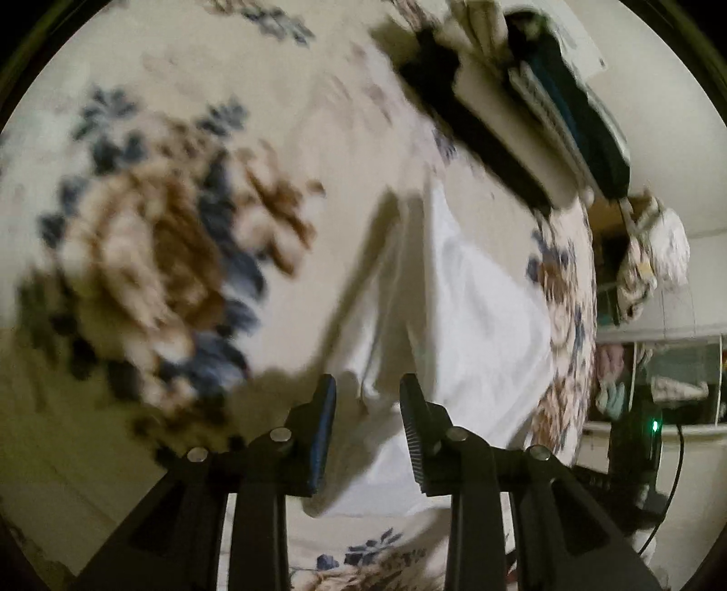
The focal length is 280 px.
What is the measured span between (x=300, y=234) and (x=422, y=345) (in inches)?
3.75

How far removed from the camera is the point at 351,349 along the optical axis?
0.155 meters

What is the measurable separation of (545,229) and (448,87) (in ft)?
0.870

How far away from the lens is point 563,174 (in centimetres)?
25.6

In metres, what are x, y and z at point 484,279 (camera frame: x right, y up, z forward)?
(0.088, 0.021, 0.191)

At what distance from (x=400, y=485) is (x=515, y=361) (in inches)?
5.59

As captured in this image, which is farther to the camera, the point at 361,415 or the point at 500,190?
the point at 500,190

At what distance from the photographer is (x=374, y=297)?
164mm

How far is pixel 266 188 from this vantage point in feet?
0.464

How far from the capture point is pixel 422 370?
156 millimetres

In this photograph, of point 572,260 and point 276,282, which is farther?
point 572,260

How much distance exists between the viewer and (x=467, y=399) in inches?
6.78

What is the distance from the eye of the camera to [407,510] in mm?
151

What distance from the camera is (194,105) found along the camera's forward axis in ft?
0.366

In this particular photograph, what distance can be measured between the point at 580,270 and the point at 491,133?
372 millimetres

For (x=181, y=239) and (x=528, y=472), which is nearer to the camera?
(x=528, y=472)

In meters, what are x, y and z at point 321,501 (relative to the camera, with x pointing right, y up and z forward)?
(-0.025, -0.109, 0.128)

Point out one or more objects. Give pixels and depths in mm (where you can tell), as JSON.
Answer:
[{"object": "small green light", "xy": [654, 426]}, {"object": "white garment", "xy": [473, 291], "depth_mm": 184}]
